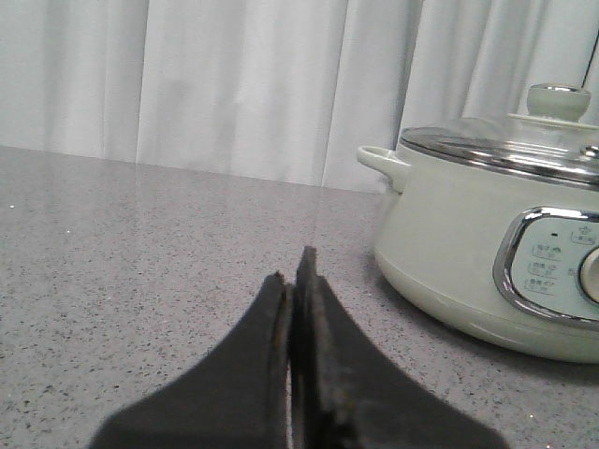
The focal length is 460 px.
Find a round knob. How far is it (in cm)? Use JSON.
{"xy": [562, 102], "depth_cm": 36.7}
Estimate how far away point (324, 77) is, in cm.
73.7
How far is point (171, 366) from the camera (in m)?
0.27
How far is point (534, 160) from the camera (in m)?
0.30
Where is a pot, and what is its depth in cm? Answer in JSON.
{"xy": [488, 238], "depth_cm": 31.0}
